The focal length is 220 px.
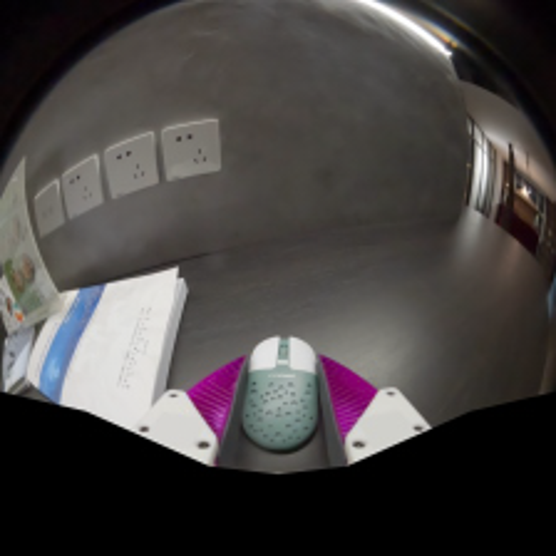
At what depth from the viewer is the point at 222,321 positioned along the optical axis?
25.1 centimetres

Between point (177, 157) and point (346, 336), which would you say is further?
point (177, 157)

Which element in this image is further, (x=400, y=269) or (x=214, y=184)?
(x=400, y=269)

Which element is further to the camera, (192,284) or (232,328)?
(192,284)

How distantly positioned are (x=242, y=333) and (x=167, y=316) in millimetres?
86

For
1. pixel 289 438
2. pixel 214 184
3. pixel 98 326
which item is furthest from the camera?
pixel 214 184

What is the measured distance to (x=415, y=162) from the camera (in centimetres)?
42.3

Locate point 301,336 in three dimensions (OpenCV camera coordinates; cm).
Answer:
(2.6, 6.5, 23.2)

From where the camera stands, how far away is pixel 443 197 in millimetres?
534

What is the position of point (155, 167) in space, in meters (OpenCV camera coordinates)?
(-0.187, -0.166, 0.258)

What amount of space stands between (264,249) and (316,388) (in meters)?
0.288

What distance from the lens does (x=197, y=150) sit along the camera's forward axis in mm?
269

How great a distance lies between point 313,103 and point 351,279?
313 mm

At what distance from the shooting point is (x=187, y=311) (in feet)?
0.866

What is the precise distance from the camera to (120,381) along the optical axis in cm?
14.7

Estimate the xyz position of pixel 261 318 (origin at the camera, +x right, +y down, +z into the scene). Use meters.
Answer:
(-0.020, 0.049, 0.255)

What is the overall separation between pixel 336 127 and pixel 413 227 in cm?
34.3

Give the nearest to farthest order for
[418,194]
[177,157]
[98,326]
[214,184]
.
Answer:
[98,326]
[177,157]
[214,184]
[418,194]

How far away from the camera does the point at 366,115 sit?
32.0 cm

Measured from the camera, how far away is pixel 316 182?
1.228 ft

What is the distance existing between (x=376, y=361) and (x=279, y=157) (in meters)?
0.331

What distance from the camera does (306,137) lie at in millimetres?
319

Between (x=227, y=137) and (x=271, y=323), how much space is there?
28.1 cm
